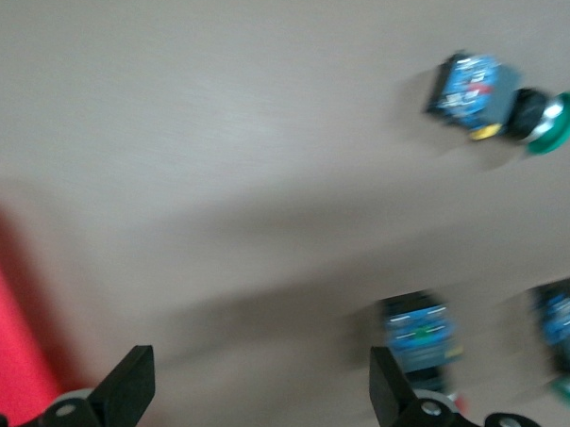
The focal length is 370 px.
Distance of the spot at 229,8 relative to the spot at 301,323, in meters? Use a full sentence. In the real scene, the spot at 301,323 and the spot at 229,8 are separated by 0.201 meters, point to point.
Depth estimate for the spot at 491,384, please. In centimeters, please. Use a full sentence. Looking through the camera, the spot at 491,384 is about 25.3 centimeters away.
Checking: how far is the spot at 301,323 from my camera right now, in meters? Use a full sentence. The z-distance from the camera to the spot at 301,323 is 0.241 meters.
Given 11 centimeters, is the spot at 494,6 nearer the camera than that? No
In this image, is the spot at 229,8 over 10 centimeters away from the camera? Yes
